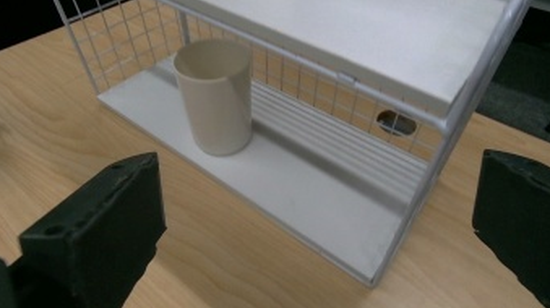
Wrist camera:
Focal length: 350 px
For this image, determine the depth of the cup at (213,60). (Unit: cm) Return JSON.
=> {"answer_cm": 35.9}
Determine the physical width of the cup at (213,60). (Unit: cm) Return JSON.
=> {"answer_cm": 6.1}
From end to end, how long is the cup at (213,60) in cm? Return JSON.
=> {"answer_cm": 11.7}
